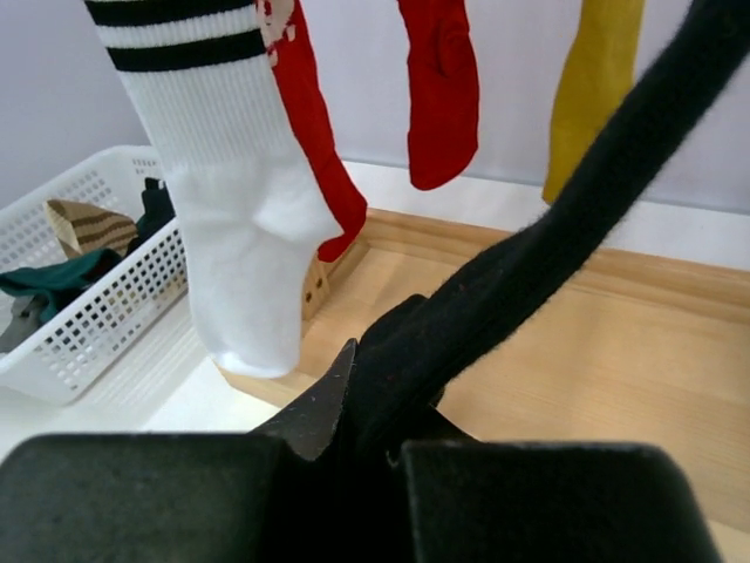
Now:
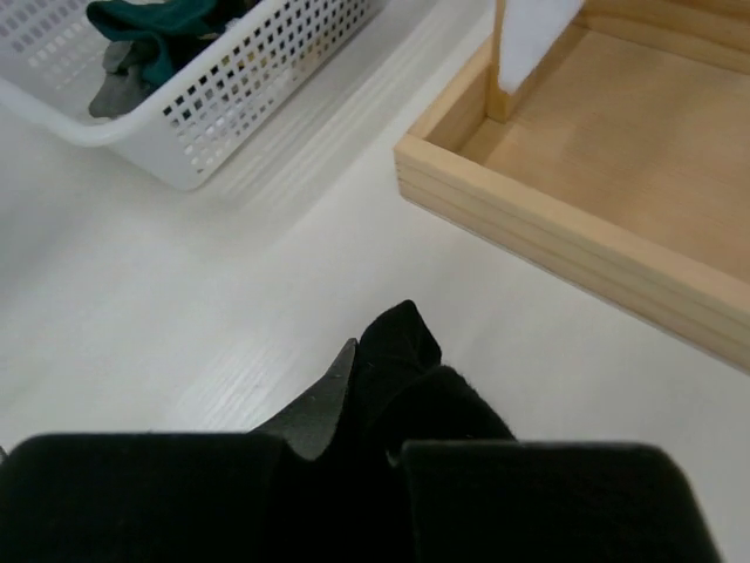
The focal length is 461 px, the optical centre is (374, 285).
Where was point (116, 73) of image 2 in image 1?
[20, 316]
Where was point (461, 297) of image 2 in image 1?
hidden
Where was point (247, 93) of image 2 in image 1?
[114, 324]
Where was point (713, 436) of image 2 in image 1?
hidden
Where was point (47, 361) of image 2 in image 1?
out of view
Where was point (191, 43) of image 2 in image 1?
[74, 293]
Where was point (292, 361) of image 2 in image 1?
hidden
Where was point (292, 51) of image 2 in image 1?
[151, 290]
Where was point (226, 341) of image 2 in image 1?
hidden
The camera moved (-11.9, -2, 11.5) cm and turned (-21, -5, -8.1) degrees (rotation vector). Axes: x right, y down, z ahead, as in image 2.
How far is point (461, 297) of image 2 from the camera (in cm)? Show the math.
Same point in image 1: hidden, so can't triangulate
Depth by eye ≈ 29.4 cm
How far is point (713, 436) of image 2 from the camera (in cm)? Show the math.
Same point in image 1: hidden, so can't triangulate
Depth by eye ≈ 23.6 cm
